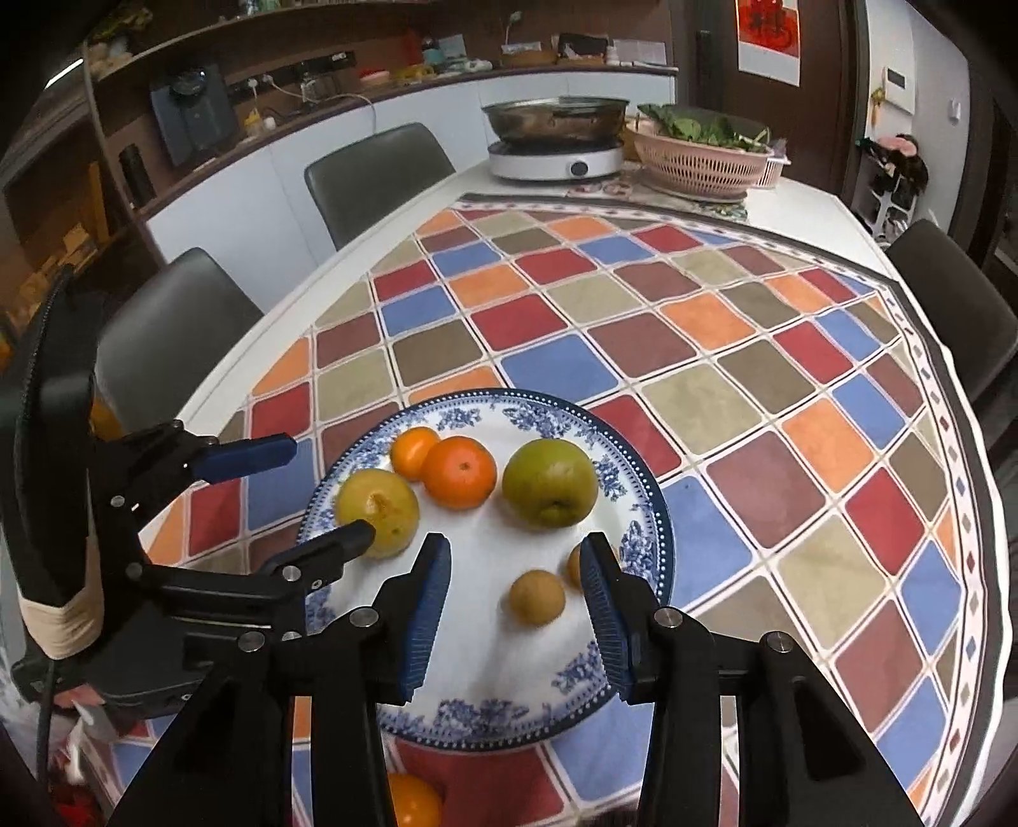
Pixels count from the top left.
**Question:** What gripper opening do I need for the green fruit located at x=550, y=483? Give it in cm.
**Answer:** 4.9 cm.

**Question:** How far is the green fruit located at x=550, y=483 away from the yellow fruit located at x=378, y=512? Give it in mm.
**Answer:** 87 mm.

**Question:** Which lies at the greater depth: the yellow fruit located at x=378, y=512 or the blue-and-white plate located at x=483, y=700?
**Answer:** The yellow fruit.

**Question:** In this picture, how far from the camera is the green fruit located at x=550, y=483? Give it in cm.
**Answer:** 18.5 cm.

